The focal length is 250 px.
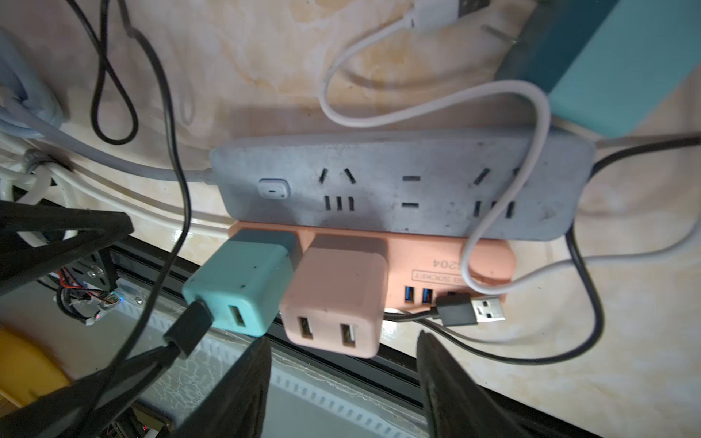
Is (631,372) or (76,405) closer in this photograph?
(76,405)

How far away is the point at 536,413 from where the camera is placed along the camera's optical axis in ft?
0.662

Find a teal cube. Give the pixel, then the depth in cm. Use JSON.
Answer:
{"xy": [242, 288], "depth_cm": 10.8}

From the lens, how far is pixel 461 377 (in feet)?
0.232

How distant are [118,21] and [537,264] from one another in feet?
0.919

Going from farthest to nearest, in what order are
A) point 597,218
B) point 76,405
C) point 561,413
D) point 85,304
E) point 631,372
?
1. point 85,304
2. point 561,413
3. point 631,372
4. point 597,218
5. point 76,405

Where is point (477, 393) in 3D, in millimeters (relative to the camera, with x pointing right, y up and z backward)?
(36, -45, -65)

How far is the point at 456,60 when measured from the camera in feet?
0.365

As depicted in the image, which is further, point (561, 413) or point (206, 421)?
point (561, 413)

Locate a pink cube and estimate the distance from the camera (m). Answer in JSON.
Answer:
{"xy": [333, 300], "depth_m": 0.099}

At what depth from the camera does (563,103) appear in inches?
3.46

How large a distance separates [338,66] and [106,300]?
1.134ft

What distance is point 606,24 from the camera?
0.076m

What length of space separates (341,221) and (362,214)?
12mm

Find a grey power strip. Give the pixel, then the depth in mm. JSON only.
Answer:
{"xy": [398, 190], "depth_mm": 117}

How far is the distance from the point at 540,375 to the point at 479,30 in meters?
0.220

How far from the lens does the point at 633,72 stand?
80 mm

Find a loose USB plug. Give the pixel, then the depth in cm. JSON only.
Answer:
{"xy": [474, 310], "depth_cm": 12.5}

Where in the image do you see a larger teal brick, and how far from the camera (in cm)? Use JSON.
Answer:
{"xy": [622, 68], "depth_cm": 8.0}

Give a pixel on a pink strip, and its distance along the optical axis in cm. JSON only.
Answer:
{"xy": [436, 262], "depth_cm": 12.7}

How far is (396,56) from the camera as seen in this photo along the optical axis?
0.116 m

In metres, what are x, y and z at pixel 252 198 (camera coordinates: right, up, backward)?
(-0.053, 0.008, -0.142)

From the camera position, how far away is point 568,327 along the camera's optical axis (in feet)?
0.518
